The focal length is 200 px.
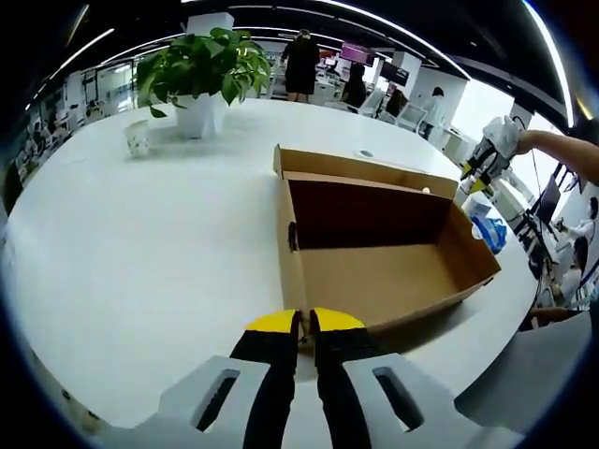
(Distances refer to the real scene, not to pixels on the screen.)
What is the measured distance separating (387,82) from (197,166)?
414.1 cm

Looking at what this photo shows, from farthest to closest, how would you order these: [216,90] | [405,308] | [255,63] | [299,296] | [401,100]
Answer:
[401,100]
[255,63]
[216,90]
[405,308]
[299,296]

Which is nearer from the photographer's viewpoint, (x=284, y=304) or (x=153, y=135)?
(x=284, y=304)

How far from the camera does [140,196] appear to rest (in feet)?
0.851

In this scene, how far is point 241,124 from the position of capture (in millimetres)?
541

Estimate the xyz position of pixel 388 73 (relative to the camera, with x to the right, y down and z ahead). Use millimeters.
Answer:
(1549, -2797, 2693)

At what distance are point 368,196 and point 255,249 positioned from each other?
15.6 cm

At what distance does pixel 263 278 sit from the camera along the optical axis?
0.218 m

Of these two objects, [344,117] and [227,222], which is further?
[344,117]

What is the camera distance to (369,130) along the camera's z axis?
0.761 meters

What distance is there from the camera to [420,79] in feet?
14.379

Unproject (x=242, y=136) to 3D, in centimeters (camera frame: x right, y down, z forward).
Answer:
(-17.1, -23.2, 47.8)

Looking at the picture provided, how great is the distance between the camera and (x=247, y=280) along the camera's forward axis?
0.211 metres

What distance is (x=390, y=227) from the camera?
285 mm

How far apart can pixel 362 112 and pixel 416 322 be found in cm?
265.8

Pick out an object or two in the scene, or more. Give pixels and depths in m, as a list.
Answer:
- potted plant (200, 70): 0.277 m
- round white table (141, 261): 0.187 m
- shoe box (374, 253): 0.273 m

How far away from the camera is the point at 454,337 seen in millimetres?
188

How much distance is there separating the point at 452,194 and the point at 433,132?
3.939 meters
